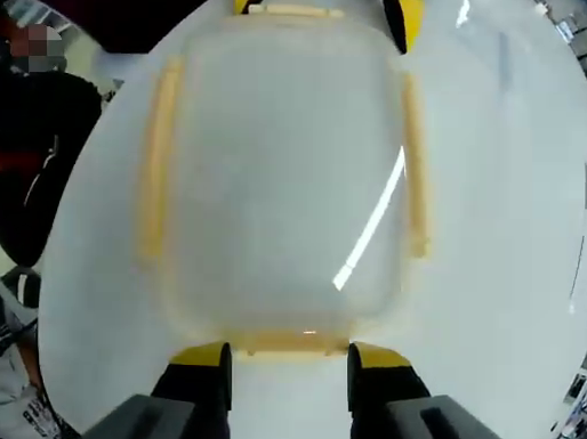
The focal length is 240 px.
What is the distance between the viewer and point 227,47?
0.140 m

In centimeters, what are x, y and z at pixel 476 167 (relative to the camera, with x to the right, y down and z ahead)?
(14.9, -4.7, 15.3)

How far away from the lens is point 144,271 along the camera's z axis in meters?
0.132

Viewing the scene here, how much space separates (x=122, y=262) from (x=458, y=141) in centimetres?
26.1

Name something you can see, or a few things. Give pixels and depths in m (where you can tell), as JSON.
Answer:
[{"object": "person", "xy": [19, 192]}, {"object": "lid", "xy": [288, 169], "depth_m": 0.141}]

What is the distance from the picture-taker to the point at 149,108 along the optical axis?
13.4cm

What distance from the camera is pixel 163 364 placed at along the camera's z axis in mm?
130

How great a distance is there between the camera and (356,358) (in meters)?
0.091

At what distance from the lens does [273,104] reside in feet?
0.463

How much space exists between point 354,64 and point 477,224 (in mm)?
154

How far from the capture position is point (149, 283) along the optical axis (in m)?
0.132

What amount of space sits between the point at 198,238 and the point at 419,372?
193 millimetres

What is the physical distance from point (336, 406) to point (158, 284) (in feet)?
0.511

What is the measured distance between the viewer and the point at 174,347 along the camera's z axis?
0.431 ft

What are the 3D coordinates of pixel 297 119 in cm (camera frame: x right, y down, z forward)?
(0.3, -6.3, 14.2)

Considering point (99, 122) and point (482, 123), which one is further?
point (482, 123)
